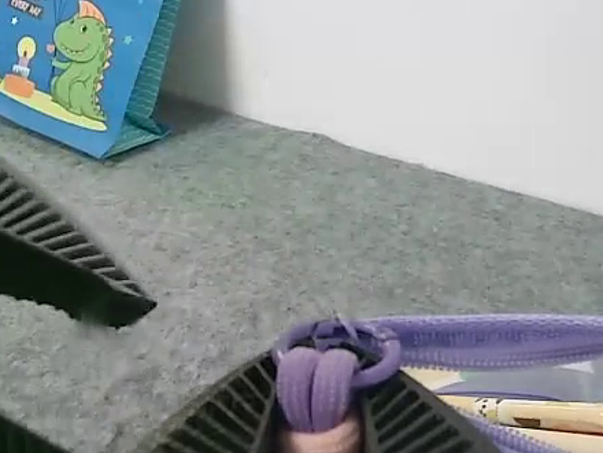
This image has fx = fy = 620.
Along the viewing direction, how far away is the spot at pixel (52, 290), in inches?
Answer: About 6.0 in
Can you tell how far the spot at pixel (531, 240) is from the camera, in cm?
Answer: About 45.8 cm
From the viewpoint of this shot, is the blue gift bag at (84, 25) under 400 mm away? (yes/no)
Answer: No
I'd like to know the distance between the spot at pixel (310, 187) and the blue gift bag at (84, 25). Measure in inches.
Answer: About 10.1 in
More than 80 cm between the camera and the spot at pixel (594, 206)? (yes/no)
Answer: No
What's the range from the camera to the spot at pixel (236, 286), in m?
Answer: About 0.425 m
